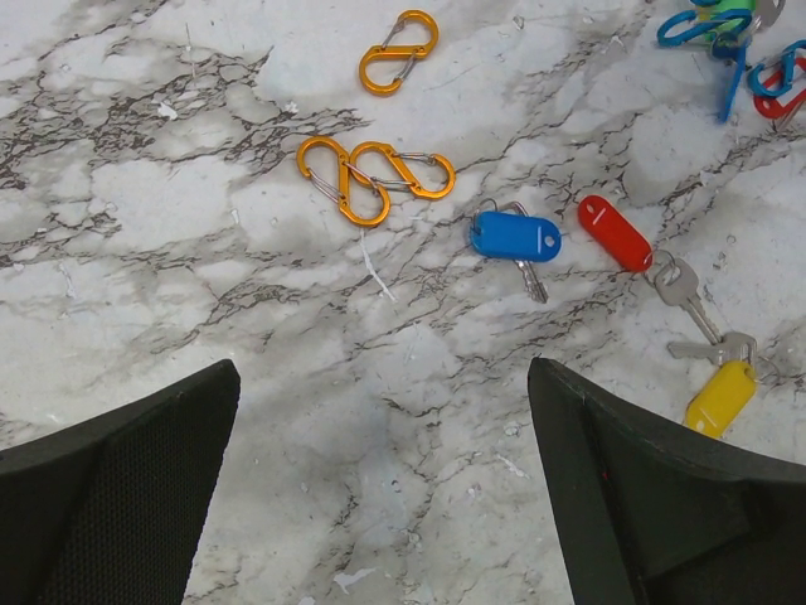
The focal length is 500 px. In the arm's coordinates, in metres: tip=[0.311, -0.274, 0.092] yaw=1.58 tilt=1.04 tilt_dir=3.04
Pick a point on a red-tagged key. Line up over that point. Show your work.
Red-tagged key: pixel (615, 233)
Spot straight below the gripper: (359, 376)
Gap right in the picture ≈ 0.130 m
Gap up in the picture ≈ 0.072 m
Picture right, in the arm's axes = (cos(yaw), sin(yaw)) = (cos(1.58), sin(1.58)) = (-0.009, 1.000)
Picture up, in the arm's axes = (-sin(yaw), cos(yaw)) = (-1.000, -0.009)
Move = gap right · picture right + gap up · picture up = 0.130 · (-0.009, 1.000) + 0.072 · (-1.000, -0.009) = (-0.073, 0.129) m
Target = tip + move = (0.311, -0.274) + (-0.073, 0.129) = (0.238, -0.145) m
Length of the move = √((-0.073)² + 0.129²) = 0.148 m
Lined up to begin with (within 0.02 m)? 0.148 ≥ 0.02, so no
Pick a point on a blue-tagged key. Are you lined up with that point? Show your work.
Blue-tagged key: pixel (518, 236)
Spot straight below the gripper: (359, 376)
Gap right in the picture ≈ 0.077 m
Gap up in the picture ≈ 0.067 m
Picture right, in the arm's axes = (cos(yaw), sin(yaw)) = (cos(1.58), sin(1.58)) = (-0.009, 1.000)
Picture up, in the arm's axes = (-sin(yaw), cos(yaw)) = (-1.000, -0.009)
Move = gap right · picture right + gap up · picture up = 0.077 · (-0.009, 1.000) + 0.067 · (-1.000, -0.009) = (-0.068, 0.076) m
Target = tip + move = (0.311, -0.274) + (-0.068, 0.076) = (0.243, -0.198) m
Length of the move = √((-0.068)² + 0.076²) = 0.102 m
Lined up (within 0.02 m)? 0.102 ≥ 0.02, so no
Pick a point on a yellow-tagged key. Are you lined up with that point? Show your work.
Yellow-tagged key: pixel (719, 398)
Spot straight below the gripper: (359, 376)
Gap right in the picture ≈ 0.186 m
Gap up in the picture ≈ -0.012 m
Picture right, in the arm's axes = (cos(yaw), sin(yaw)) = (cos(1.58), sin(1.58)) = (-0.009, 1.000)
Picture up, in the arm's axes = (-sin(yaw), cos(yaw)) = (-1.000, -0.009)
Move = gap right · picture right + gap up · picture up = 0.186 · (-0.009, 1.000) + (-0.012) · (-1.000, -0.009) = (0.010, 0.186) m
Target = tip + move = (0.311, -0.274) + (0.010, 0.186) = (0.321, -0.088) m
Length of the move = √(0.010² + 0.186²) = 0.186 m
Lined up (within 0.02 m)? 0.186 ≥ 0.02, so no
